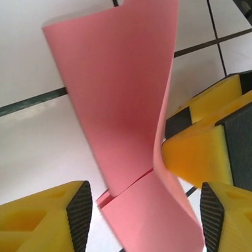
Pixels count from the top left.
(1) Test item: indicate whether the pink paper at <124, 103> is located left or right of the gripper.
Solution: left
(2) With 0.15 m more along my pointing direction, would I still be short of the pink paper at <124, 103>? Yes or no?
Solution: no
